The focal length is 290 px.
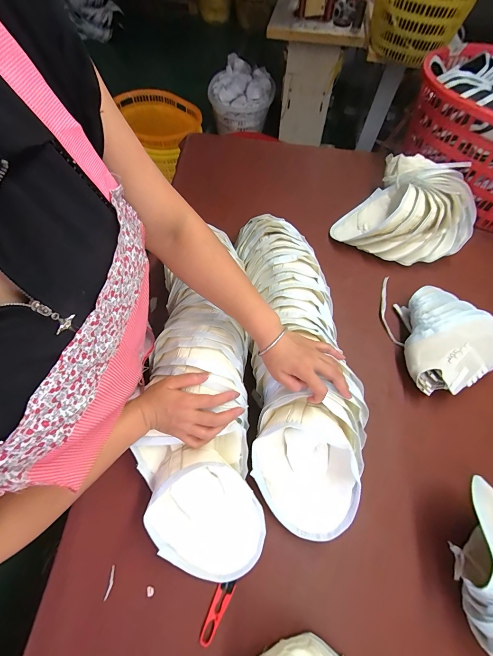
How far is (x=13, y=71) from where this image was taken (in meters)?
0.192

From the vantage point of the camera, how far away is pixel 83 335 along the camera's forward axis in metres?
0.237

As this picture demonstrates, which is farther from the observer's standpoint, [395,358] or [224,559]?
[395,358]

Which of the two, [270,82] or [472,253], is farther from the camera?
[270,82]

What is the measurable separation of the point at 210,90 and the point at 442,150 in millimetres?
2027

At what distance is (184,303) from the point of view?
56.1 centimetres

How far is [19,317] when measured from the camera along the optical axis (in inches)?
7.71

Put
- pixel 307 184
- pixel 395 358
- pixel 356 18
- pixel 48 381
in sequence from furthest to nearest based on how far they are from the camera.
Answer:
pixel 356 18 → pixel 307 184 → pixel 395 358 → pixel 48 381

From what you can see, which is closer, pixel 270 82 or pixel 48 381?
pixel 48 381

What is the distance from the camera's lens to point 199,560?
1.589 ft

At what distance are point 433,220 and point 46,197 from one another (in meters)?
0.852

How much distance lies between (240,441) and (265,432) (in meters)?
0.056

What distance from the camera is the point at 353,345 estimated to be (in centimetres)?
71.0

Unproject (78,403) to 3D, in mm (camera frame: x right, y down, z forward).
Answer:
(-148, 66, 257)

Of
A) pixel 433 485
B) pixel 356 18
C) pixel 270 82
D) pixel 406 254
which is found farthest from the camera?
pixel 270 82

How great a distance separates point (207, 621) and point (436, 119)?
118.4 cm

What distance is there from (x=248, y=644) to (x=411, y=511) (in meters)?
0.351

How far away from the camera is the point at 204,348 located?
50.2 cm

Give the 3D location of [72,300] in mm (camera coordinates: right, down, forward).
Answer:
(-133, -21, 224)

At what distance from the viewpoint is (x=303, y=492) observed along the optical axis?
0.519 m

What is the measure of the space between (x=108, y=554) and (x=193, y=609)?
162mm

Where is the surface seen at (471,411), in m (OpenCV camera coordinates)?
(0.462, 0.172, 0.601)

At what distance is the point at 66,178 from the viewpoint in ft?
0.715
